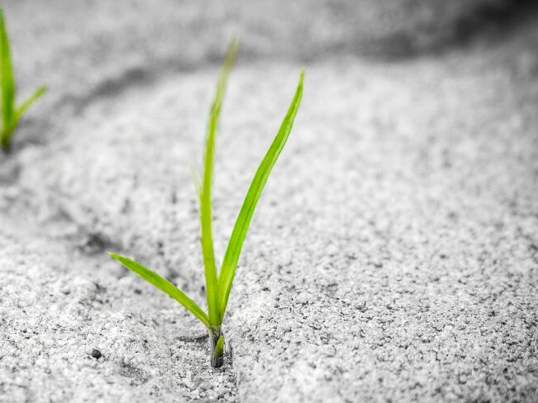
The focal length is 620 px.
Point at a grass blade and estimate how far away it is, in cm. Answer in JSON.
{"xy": [207, 187], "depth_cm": 11.3}
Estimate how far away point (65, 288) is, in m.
0.149
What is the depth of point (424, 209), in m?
0.164
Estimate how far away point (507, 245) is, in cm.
15.5
